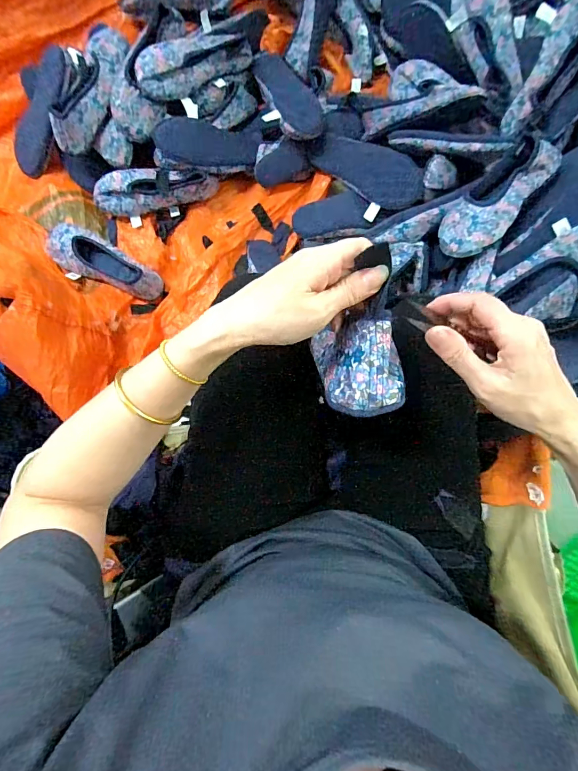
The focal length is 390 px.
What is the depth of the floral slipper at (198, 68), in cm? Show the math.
Opposite edges: (135, 79), (252, 51)
Real size across the view ≈ 23.9 cm
Size in pixels = √((252 - 135)² + (79 - 51)²) = 120 px
Depth = focal length × real size / size in pixels = 390 × 23.9 / 120 = 77.7 cm
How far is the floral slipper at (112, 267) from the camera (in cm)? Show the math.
Opposite edges: (47, 240), (164, 284)
Real size across the view ≈ 26.2 cm
Size in pixels = √((164 - 47)² + (284 - 240)²) = 125 px
Depth = focal length × real size / size in pixels = 390 × 26.2 / 125 = 81.7 cm
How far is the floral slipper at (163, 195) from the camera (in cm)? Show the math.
Opposite edges: (92, 193), (216, 193)
Real size across the view ≈ 26.8 cm
Size in pixels = 216 - 92 = 124 px
Depth = focal length × real size / size in pixels = 390 × 26.8 / 124 = 84.3 cm
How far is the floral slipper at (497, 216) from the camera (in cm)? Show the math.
Opposite edges: (440, 249), (561, 160)
Real size across the view ≈ 27.2 cm
Size in pixels = √((561 - 440)² + (249 - 160)²) = 150 px
Depth = focal length × real size / size in pixels = 390 × 27.2 / 150 = 70.7 cm
